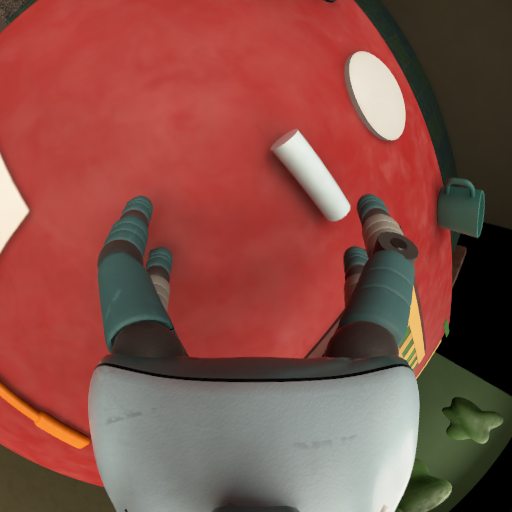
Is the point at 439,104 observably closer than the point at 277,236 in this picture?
No

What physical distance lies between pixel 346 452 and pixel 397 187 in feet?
0.998

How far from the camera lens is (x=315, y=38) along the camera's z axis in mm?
142

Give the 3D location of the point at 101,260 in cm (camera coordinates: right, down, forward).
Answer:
(-5.6, 0.2, 6.7)

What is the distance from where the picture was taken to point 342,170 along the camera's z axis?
194 millimetres

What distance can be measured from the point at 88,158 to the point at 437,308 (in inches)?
29.84

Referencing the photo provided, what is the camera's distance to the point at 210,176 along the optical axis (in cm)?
14.6

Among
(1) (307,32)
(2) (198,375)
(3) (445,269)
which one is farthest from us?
(3) (445,269)

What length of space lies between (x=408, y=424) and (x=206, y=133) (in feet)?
0.567

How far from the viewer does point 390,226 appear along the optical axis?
0.080 metres

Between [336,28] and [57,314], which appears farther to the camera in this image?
[336,28]

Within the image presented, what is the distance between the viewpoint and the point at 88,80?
8.6cm

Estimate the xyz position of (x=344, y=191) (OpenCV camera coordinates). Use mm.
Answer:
(88, -64, 201)

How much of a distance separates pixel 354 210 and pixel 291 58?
0.540ft

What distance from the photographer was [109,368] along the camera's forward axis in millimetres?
32

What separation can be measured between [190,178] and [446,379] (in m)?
2.968

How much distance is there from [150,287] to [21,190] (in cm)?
14.4

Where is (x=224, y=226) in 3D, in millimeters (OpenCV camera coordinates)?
(-23, -22, 160)

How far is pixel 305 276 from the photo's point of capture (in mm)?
206

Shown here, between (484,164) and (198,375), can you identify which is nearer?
(198,375)

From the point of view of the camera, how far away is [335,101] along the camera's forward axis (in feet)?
0.561

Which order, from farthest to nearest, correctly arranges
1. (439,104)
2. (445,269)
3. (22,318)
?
(439,104) > (445,269) > (22,318)

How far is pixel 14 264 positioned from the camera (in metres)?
0.093
